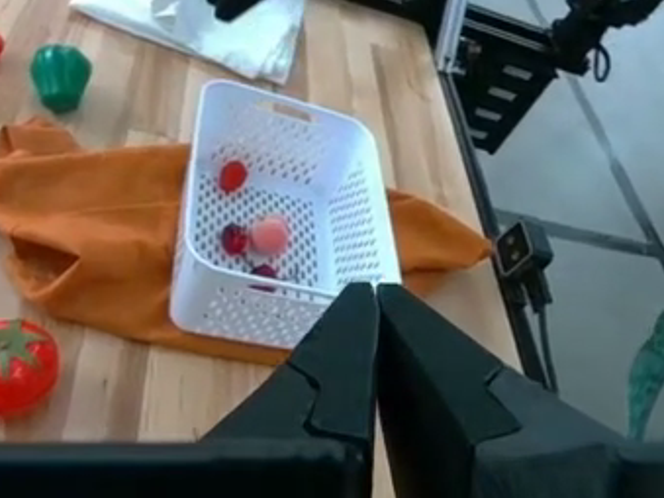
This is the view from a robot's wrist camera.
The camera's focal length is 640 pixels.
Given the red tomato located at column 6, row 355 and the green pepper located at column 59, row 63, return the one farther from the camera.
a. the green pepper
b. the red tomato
a. the green pepper
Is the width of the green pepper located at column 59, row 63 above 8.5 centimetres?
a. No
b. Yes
a. No
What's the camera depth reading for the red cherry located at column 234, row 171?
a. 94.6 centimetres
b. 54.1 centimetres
b. 54.1 centimetres
